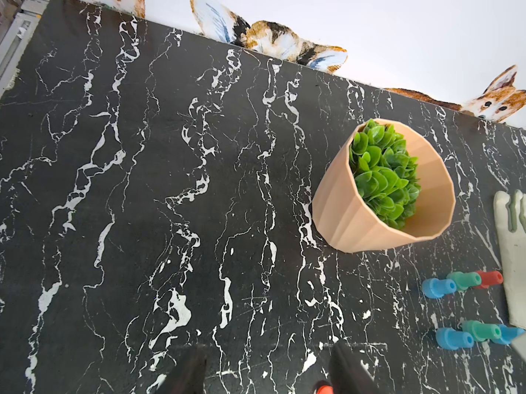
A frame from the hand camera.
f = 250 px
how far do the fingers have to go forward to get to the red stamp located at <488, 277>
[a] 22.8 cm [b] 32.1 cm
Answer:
a
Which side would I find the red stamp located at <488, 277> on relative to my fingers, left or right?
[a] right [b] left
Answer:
a
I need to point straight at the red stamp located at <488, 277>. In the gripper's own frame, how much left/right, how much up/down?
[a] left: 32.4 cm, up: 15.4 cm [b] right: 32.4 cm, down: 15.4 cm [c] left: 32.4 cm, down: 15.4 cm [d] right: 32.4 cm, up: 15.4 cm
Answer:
b
